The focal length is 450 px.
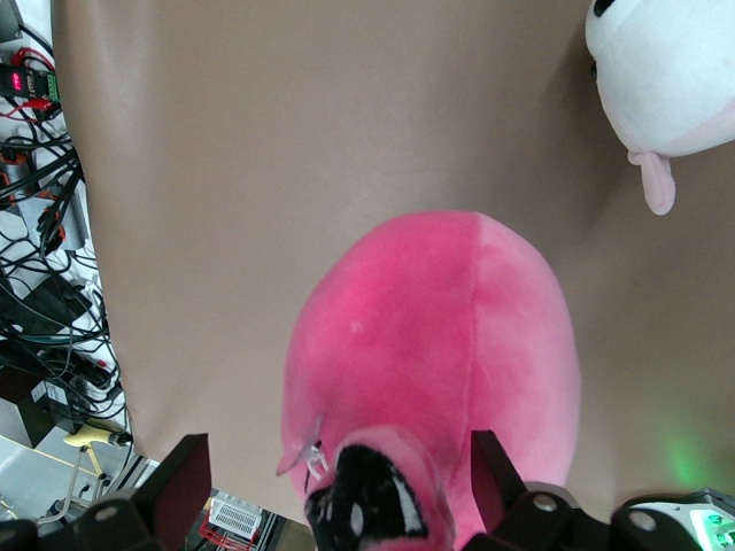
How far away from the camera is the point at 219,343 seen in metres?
0.741

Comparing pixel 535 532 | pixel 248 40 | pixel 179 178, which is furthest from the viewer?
pixel 179 178

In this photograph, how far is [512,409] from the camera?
162 millimetres

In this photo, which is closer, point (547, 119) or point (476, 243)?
point (476, 243)

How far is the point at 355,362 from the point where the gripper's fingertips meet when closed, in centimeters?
2.9

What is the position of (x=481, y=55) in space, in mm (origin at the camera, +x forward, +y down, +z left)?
(376, -189, -95)

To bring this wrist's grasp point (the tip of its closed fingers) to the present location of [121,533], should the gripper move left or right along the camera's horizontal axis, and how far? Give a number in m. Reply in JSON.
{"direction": "left", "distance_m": 0.043}

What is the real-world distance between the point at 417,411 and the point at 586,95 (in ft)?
1.107

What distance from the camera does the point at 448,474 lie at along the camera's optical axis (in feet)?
0.487

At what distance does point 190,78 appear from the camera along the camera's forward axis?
0.461m

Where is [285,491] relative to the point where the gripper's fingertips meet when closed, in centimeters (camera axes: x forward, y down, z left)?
(88.7, 45.1, 19.1)

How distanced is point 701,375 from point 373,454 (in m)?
0.541

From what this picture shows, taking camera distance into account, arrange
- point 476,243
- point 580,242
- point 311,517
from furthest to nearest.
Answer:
1. point 580,242
2. point 476,243
3. point 311,517

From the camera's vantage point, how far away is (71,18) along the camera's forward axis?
455 mm

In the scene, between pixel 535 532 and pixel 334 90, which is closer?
pixel 535 532

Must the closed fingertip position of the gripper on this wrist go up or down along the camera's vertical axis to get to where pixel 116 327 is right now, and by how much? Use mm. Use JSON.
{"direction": "down", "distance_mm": 33}

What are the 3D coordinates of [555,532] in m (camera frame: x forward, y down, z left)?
(0.093, 0.054, -0.039)

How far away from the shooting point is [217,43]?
0.429 metres

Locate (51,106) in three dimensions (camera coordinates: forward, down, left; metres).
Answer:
(0.537, -0.209, 0.390)

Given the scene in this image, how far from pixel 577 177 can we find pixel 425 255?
0.299m

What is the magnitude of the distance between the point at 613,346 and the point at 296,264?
0.401m

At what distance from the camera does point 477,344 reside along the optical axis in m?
0.164

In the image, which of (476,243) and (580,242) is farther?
(580,242)

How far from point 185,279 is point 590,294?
0.549 metres

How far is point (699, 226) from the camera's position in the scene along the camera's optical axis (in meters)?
0.413

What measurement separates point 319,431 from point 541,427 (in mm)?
84

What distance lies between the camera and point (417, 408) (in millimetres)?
158
